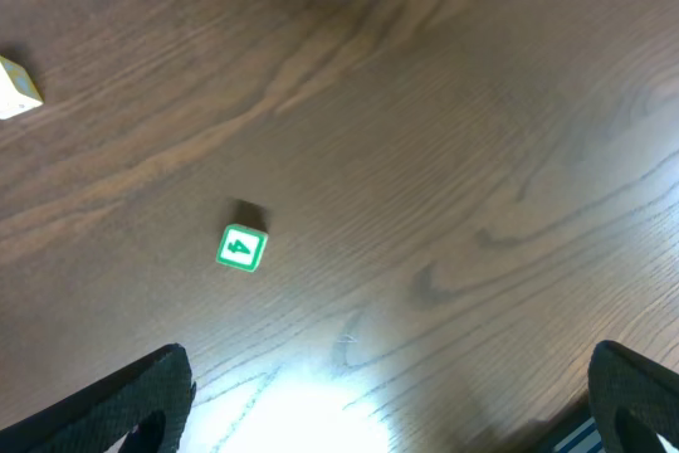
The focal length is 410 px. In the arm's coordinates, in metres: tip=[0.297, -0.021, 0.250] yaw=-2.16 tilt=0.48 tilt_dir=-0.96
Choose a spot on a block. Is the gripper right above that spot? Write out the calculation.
Block: pixel (11, 93)
Where the gripper would land: (328, 268)
Error right in the image ≈ -0.220 m
Error up in the image ≈ 0.125 m
Image right, in the arm's axes = (cos(yaw), sin(yaw)) = (cos(-2.16), sin(-2.16)) = (-0.556, -0.831)
Image up, in the arm's axes = (-sin(yaw), cos(yaw)) = (0.831, -0.556)
Move = error right × image right + error up × image up = -0.220 × (-0.556, -0.831) + 0.125 × (0.831, -0.556) = (0.226, 0.113) m
Target = tip + move = (0.297, -0.021) + (0.226, 0.113) = (0.523, 0.092) m
Distance to move = √(0.226² + 0.113²) = 0.253 m
Lined up (within 0.02 m)? 0.253 ≥ 0.02, so no
